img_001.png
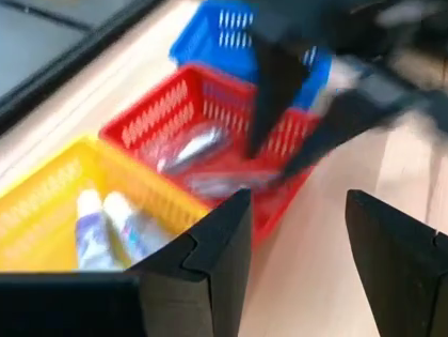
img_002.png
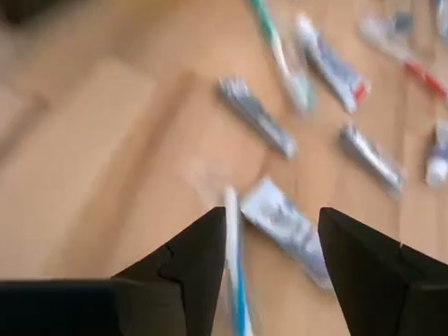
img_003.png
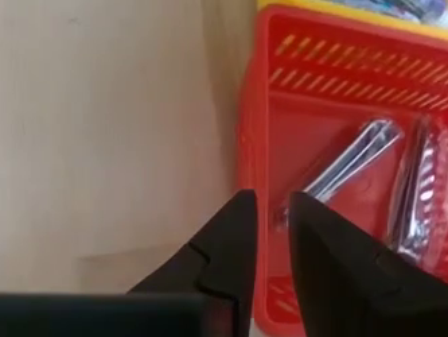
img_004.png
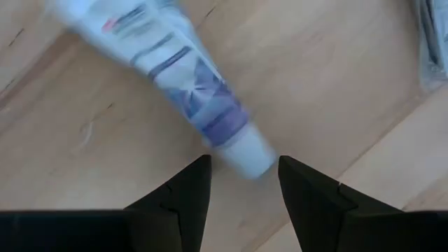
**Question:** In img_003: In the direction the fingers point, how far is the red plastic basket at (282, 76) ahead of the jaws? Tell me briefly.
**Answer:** 0.100 metres forward.

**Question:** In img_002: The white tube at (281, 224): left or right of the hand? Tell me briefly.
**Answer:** Right for the white tube at (281, 224).

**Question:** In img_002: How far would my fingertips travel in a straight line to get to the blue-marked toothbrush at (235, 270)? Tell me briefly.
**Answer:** Around 0.085 metres to the blue-marked toothbrush at (235, 270).

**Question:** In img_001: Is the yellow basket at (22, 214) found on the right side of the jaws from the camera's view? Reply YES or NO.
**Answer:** NO

